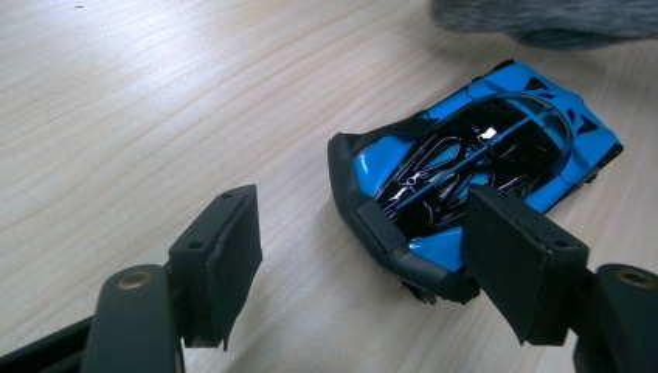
Operator: Checking: how far is the glossy blue-and-black toy car @ [472, 167] from my camera right now in centimeters? Return JSON.
Robot: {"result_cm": 12.8}
Operator: Checking: how far is the surface at [160, 275] from my camera right now in centimeters? Return JSON.
Robot: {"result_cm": 6.6}
Operator: Checking: how far is the surface at [148, 207] from my camera right now in centimeters? Return JSON.
Robot: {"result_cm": 13.3}
Operator: Checking: how far is the surface at [398, 297] from my camera right now in centimeters? Return JSON.
Robot: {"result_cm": 12.8}
Operator: Checking: how far is the surface at [458, 179] from my camera right now in centimeters? Return JSON.
Robot: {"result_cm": 12.5}
Operator: Checking: how far is the surface at [624, 227] from my camera right now in centimeters? Return JSON.
Robot: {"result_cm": 15.5}
Operator: The surface at [53, 271] is less than 24 centimetres from camera, true? Return JSON.
Robot: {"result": true}
Operator: How far does the camera sit from the surface at [315, 250] in centimeters? Return JSON.
Robot: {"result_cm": 13.3}
